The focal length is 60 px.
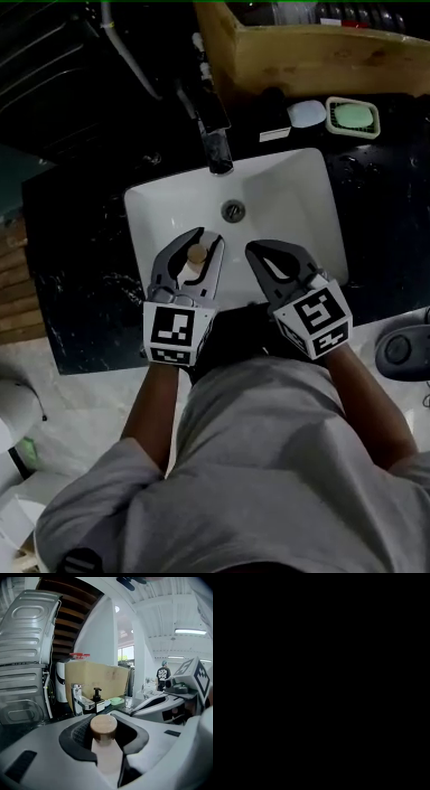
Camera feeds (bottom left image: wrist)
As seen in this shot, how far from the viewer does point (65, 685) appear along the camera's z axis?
640mm

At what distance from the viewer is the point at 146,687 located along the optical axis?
1091 millimetres

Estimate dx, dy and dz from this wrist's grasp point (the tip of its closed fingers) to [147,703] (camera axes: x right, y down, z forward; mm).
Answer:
(84, -12, 7)

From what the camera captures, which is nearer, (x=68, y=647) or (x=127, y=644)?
(x=68, y=647)

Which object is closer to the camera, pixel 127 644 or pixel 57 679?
pixel 57 679

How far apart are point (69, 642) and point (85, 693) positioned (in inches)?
75.30

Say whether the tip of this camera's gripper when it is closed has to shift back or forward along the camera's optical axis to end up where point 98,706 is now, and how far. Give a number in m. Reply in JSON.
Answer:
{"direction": "forward", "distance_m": 0.221}

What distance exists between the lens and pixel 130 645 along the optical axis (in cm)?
342.9

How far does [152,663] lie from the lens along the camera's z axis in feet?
13.339

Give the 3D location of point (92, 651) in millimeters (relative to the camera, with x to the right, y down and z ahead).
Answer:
(-280, -652, 1184)

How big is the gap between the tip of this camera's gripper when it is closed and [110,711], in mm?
291

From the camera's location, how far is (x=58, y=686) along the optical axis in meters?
0.978

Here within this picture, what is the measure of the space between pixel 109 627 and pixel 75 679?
40.03 inches

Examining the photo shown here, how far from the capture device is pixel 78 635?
135.8 centimetres

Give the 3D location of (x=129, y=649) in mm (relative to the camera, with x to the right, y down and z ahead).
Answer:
(1528, -2220, 3728)

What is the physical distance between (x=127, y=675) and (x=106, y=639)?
0.711 metres

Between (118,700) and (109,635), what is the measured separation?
95.7 centimetres

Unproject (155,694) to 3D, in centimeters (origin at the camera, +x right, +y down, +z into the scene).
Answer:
(97.2, 20.8, 106.4)

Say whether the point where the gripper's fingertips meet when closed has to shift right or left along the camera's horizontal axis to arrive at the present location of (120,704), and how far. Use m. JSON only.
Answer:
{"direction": "right", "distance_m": 0.104}

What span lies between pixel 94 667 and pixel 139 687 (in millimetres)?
1380

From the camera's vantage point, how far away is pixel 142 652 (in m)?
1.291

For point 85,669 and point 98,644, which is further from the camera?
point 98,644

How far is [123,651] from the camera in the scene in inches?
159.10

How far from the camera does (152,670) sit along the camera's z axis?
13.683 feet

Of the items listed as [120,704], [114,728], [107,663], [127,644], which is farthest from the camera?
[127,644]

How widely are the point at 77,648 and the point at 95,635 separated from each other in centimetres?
100.7

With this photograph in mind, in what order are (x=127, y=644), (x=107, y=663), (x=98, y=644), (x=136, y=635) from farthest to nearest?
(x=127, y=644) > (x=136, y=635) > (x=98, y=644) > (x=107, y=663)
